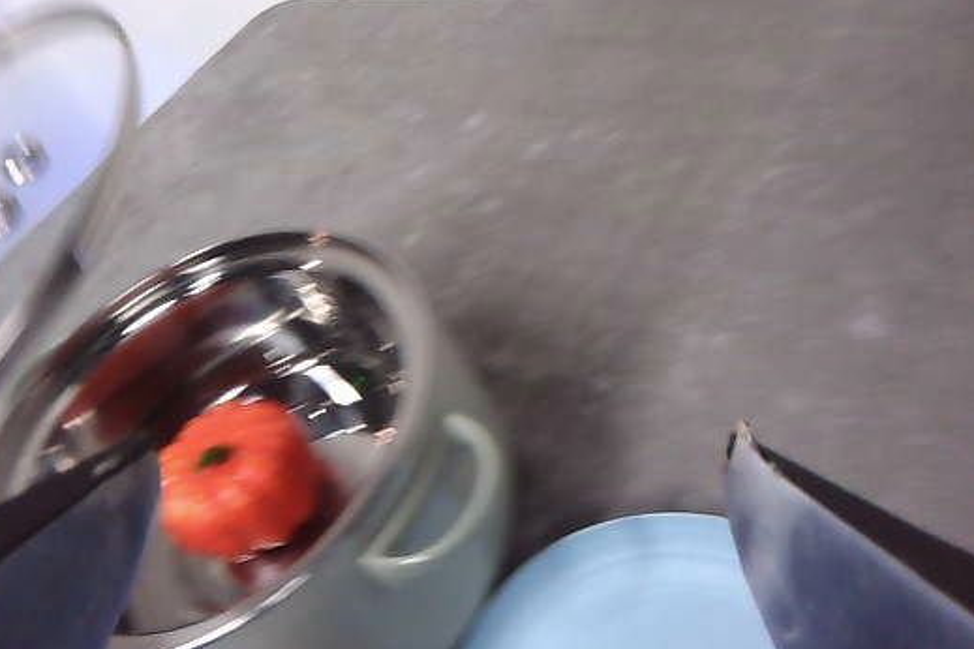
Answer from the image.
What 3D move, in the hand's own frame, puts the fingertips on the blue plate at (635,642) (inches)?
3.5 in right, 8.5 in down and 7.4 in forward
Find the left/right offset of the steamer at (419,604) relative to the tips of the gripper. Report lengths in inches.
0.4 in left
Point the gripper at the orange-red pumpkin at (237,477): going by the camera picture, up or down?
down
In the wrist-mounted camera's frame, is an up or a down shift needed to point at the steamer at (419,604)?
down
Relative to my fingertips, how far to the side is the orange-red pumpkin at (237,477) (inches)?
3.8 in left
With 20 in more along my pointing direction, would I still be short of the orange-red pumpkin at (237,477)? Reply YES or NO.
NO
